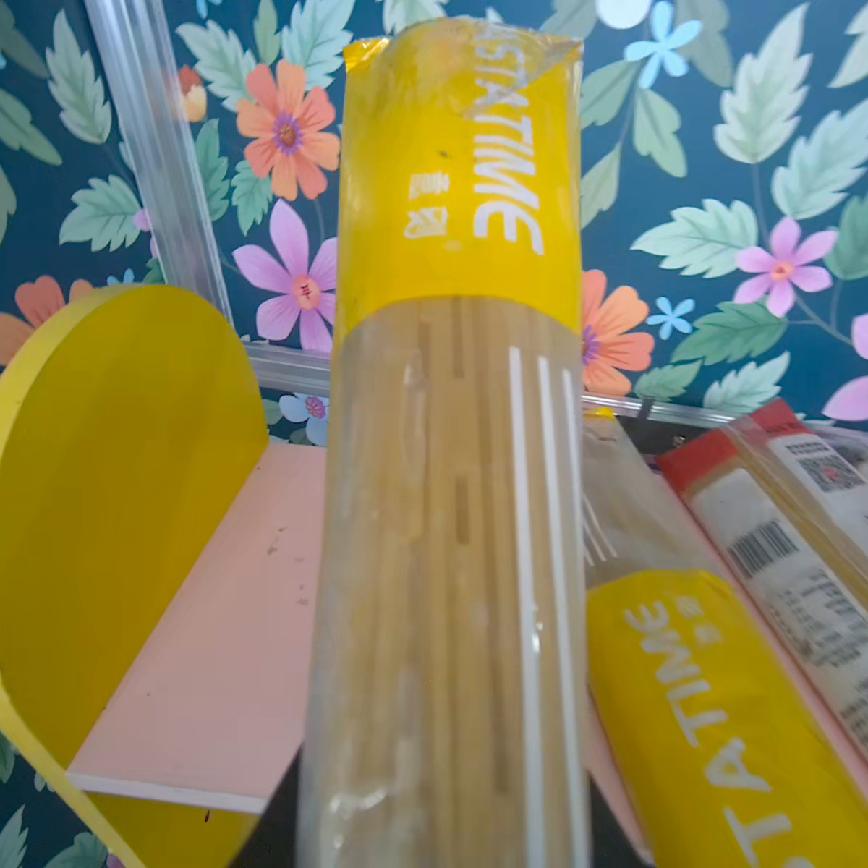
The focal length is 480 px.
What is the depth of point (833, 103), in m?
0.283
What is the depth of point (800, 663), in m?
0.211
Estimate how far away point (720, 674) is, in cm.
17.3
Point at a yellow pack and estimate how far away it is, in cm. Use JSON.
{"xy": [746, 797], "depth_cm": 14.3}
